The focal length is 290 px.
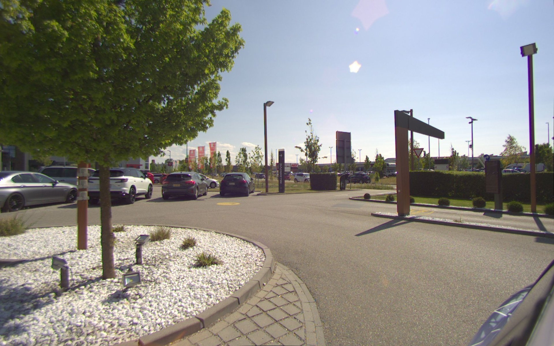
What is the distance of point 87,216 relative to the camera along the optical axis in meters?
9.07

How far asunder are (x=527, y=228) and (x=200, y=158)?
46.1 meters

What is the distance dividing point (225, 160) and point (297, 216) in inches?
2239

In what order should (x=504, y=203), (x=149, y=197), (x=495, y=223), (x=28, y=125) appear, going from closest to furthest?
(x=28, y=125) → (x=495, y=223) → (x=504, y=203) → (x=149, y=197)

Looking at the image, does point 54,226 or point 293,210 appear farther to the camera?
point 293,210

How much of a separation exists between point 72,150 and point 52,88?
62 centimetres

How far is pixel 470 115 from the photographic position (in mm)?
28429

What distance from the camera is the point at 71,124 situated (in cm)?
300

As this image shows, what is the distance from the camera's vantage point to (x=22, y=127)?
8.04 ft

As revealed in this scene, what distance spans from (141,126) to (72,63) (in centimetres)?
125

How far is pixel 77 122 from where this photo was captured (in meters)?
2.96

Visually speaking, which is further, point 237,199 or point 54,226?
point 237,199

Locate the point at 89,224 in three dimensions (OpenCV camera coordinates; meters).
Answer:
(-4.77, 1.38, 7.43)

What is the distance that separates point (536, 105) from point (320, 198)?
9546 mm

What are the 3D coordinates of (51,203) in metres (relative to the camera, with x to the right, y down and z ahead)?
(-10.13, 1.48, 13.09)

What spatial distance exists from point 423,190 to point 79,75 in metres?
19.0

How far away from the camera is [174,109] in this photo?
3.49 m

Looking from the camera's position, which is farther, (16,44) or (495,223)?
(495,223)

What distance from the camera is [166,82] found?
3005 mm

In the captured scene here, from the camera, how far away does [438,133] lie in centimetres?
1116

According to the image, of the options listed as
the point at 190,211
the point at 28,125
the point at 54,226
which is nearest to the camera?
the point at 28,125

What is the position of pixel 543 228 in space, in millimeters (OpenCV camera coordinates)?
(7241, 1520, 7674)

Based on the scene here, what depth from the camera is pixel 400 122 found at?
9045 mm
